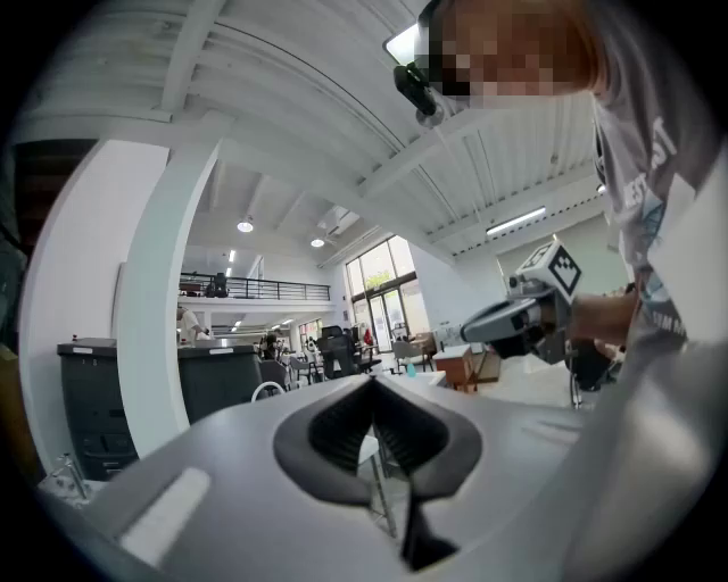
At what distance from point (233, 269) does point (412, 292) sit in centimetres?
610.6

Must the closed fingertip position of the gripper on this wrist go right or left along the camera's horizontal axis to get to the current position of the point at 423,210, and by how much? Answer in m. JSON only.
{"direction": "right", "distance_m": 0.833}

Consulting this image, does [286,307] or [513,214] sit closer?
[513,214]

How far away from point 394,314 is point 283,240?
482.8 centimetres

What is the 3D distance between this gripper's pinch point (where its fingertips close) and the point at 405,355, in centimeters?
250.5

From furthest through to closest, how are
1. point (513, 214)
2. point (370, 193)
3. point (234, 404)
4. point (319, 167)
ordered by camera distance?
point (513, 214) → point (370, 193) → point (319, 167) → point (234, 404)

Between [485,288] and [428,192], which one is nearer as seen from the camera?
[428,192]

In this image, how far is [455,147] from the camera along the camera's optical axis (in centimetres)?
133.6

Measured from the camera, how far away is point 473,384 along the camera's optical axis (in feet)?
7.333

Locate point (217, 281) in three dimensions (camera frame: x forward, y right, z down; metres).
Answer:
(4.423, -4.791, -0.361)

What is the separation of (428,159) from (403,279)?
408.7cm

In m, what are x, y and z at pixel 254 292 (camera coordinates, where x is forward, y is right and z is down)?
(5.112, -3.816, 0.001)

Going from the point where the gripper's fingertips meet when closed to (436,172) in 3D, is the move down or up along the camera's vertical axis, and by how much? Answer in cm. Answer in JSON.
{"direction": "up", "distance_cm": 146.4}

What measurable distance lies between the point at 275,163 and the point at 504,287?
489.5 cm

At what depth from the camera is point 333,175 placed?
1460 millimetres

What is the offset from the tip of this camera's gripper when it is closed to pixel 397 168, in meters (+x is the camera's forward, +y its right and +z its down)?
(1.301, 0.263, -1.230)

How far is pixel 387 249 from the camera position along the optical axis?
5.873 meters

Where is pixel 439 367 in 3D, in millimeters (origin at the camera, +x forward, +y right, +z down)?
(2149, 967, 1030)

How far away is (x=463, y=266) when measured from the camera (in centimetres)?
424.6

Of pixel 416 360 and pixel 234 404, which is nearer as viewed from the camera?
pixel 234 404

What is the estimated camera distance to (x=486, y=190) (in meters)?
2.052

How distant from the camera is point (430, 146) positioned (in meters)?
1.160

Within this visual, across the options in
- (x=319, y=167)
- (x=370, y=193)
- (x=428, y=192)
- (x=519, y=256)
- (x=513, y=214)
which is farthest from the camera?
(x=519, y=256)

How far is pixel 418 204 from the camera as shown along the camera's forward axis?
2.249 metres

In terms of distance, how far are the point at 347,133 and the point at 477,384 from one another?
12.425 ft

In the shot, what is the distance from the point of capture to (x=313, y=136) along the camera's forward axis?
1.104 metres

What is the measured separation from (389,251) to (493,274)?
3.295 meters
